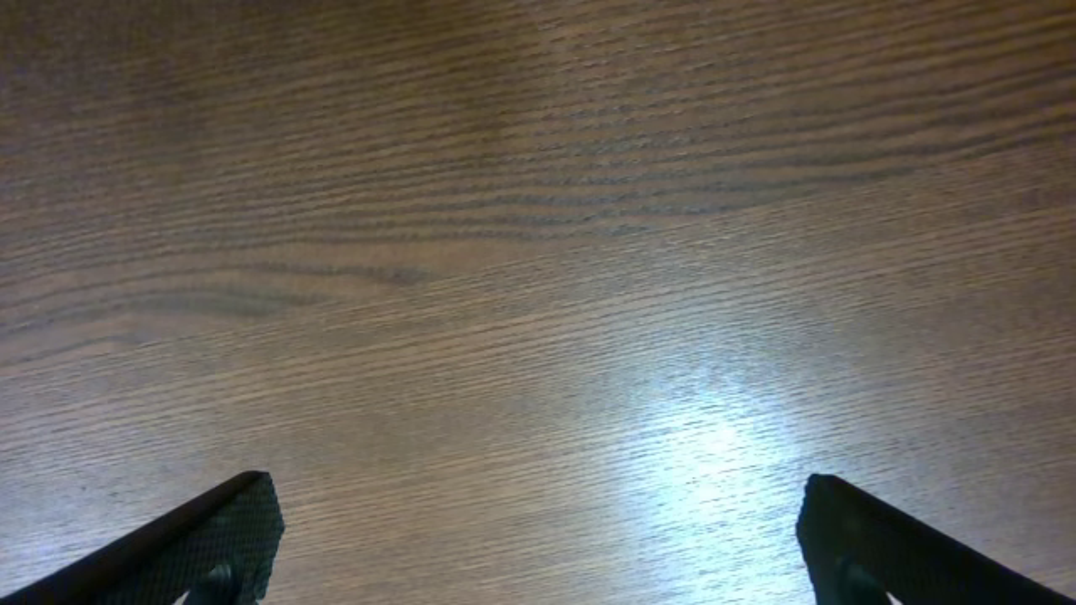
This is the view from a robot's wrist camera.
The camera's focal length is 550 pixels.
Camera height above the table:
18.0 cm
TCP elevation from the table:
9.8 cm
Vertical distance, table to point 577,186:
0.0 cm
